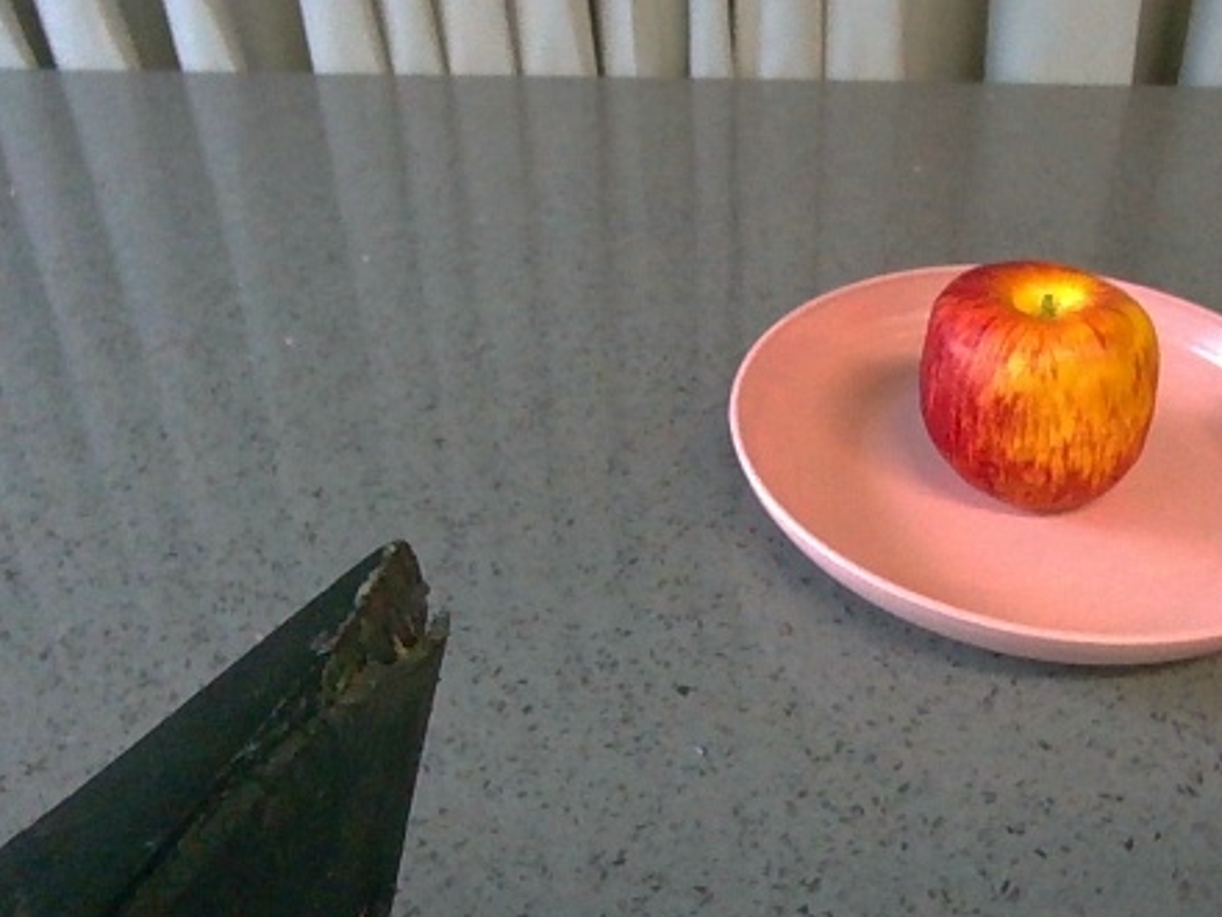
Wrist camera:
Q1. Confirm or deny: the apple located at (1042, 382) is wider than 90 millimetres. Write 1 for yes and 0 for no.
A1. 0

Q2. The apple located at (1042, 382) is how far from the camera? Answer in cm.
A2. 30.4

